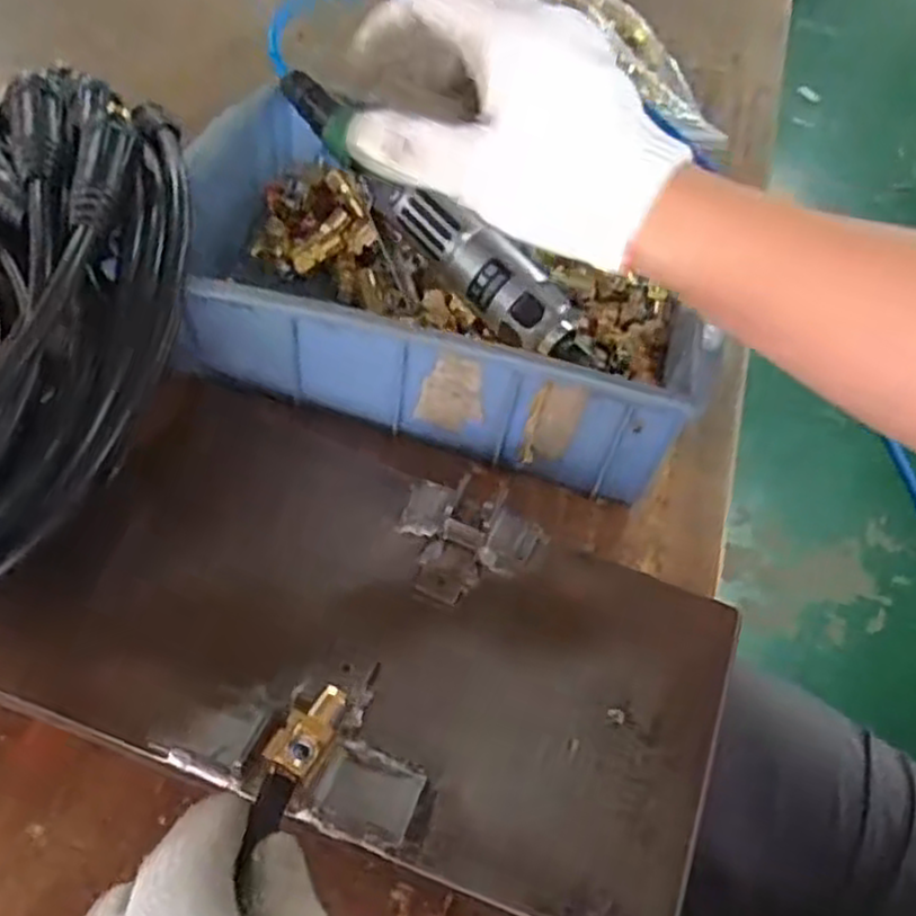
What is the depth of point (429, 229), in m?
0.46
